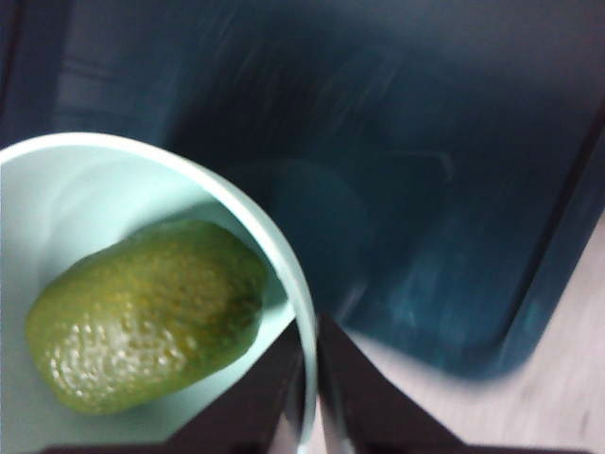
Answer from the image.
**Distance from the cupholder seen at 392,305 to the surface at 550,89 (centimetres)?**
This photo doesn't show any cupholder.

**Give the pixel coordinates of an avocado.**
147,311

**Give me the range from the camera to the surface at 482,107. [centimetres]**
The depth at the surface at 482,107 is 16.5cm.

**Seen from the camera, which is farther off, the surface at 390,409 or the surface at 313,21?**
Out of the surface at 390,409 and the surface at 313,21, the one further from the camera is the surface at 313,21.

